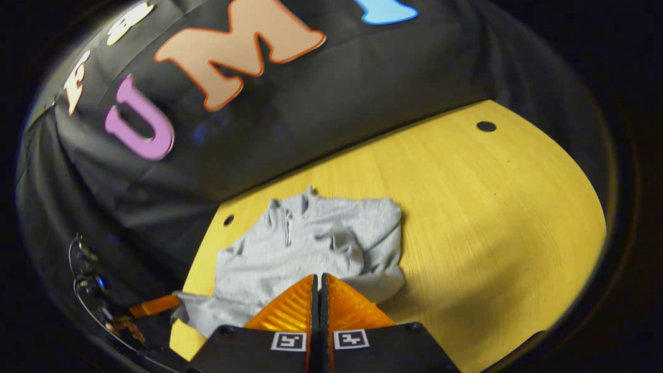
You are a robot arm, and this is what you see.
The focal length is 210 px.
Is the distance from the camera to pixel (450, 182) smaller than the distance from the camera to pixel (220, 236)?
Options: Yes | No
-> Yes
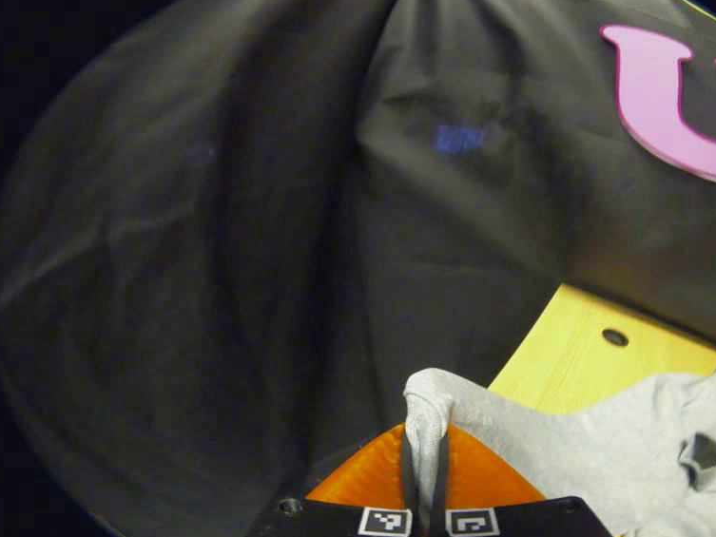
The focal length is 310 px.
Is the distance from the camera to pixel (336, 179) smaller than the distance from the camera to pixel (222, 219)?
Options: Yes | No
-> No
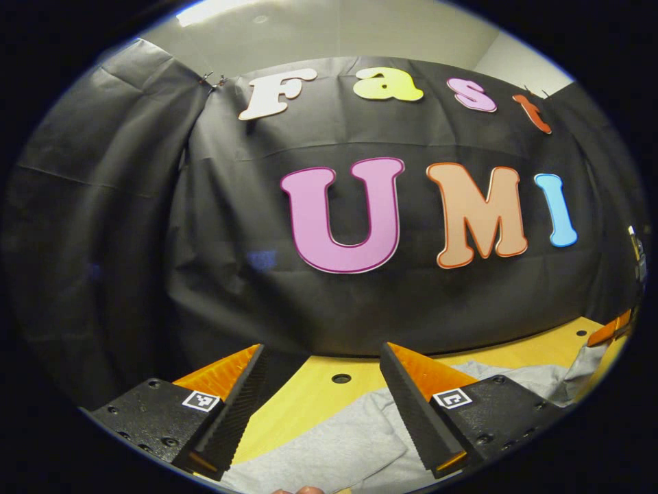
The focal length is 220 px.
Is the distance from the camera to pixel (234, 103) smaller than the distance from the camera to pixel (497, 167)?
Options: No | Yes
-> No
